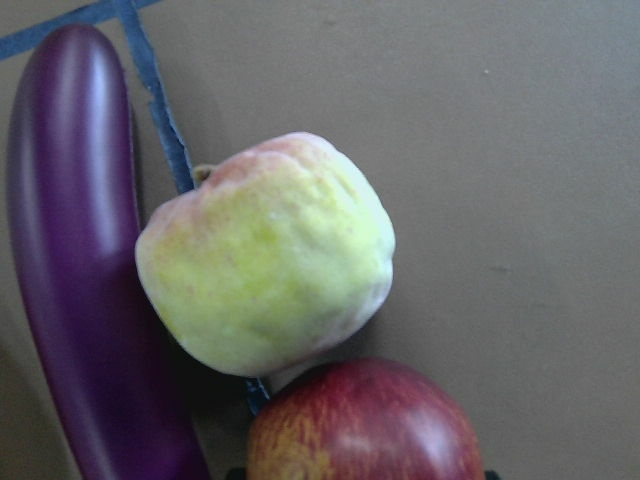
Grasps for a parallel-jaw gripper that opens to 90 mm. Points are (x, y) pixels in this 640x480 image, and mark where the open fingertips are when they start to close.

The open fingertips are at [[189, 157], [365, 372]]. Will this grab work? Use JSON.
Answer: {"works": true}

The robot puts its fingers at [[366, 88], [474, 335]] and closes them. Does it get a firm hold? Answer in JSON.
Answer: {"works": false, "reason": "misses"}

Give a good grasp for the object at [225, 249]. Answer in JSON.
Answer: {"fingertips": [[146, 323], [401, 199]]}

